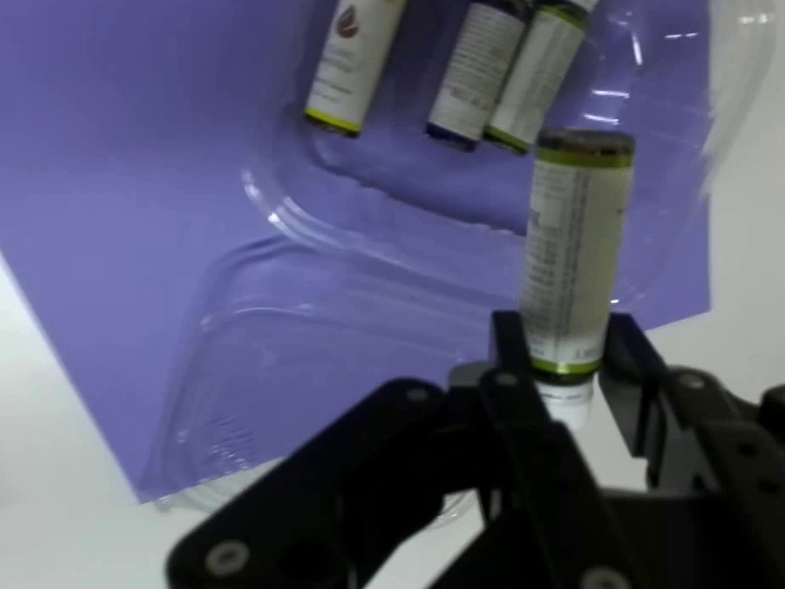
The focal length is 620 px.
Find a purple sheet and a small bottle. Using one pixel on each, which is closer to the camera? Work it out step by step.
Purple sheet: pixel (75, 163), depth ≈ 24.6 cm
Small bottle: pixel (577, 248), depth ≈ 15.0 cm
Comparison: 15.0 < 24.6
Closer to the camera: small bottle
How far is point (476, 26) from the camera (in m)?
0.254
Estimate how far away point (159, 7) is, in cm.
23.5
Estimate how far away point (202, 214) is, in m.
0.267
